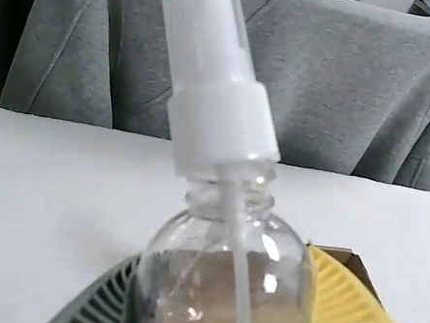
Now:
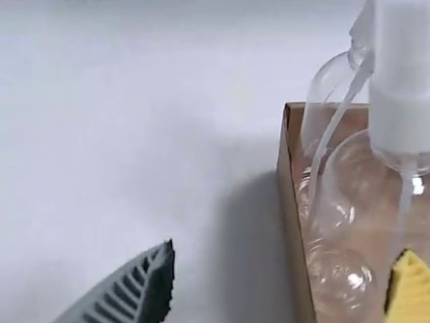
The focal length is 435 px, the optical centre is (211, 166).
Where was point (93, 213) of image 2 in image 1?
[1, 291]
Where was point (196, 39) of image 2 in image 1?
[112, 165]
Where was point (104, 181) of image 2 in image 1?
[15, 266]
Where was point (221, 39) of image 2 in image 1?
[131, 168]
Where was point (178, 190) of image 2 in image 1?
[75, 281]
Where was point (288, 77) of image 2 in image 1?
[176, 206]
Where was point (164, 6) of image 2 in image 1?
[91, 135]
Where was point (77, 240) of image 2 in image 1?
out of view
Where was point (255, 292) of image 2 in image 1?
out of view
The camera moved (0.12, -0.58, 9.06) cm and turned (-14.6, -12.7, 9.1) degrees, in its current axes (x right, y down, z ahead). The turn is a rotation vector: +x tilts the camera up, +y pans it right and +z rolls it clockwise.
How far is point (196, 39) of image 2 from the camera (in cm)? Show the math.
Same point in image 1: (112, 165)
Lens distortion: small
Without the rotation = (112, 165) rotated by (14.6, 12.7, -9.1) degrees = (201, 61)
Disparity in y = 61 - 39 = 22 px
Pixels from centre = 61 - 166 = -105 px
Depth = (focal length * move down - pixels from centre * move ahead) / disparity = (435 * (-0.58) - (-105) * 9.06) / 22 = (-252.3 - (-951.3)) / 22 = 699 / 22 = 31.8 cm
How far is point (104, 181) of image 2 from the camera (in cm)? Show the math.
Same point in image 1: (15, 266)
Lens distortion: small
Without the rotation = (15, 266) rotated by (14.6, 12.7, -9.1) degrees = (134, 170)
Disparity in x = 134 - 104 = 30 px
Pixels from centre = 134 - 211 = -77 px
Depth = (focal length * move right - pixels from centre * move ahead) / disparity = (435 * 0.12 - (-77) * 9.06) / 30 = (52.2 - (-697.62)) / 30 = 749.82 / 30 = 25.0 cm
